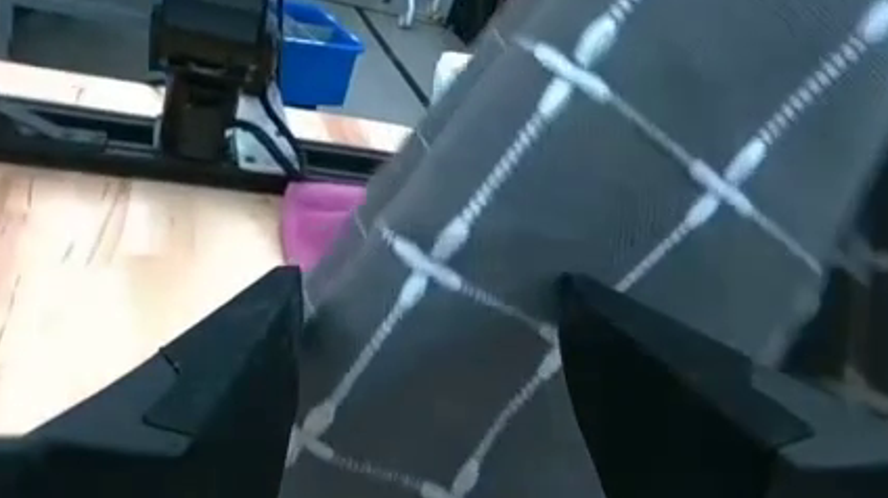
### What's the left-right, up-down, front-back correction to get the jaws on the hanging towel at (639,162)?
right by 0.030 m / up by 0.023 m / back by 0.000 m

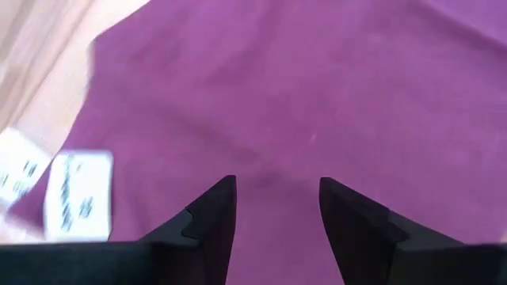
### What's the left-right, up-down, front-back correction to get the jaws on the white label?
left by 0.112 m / down by 0.024 m / forward by 0.029 m

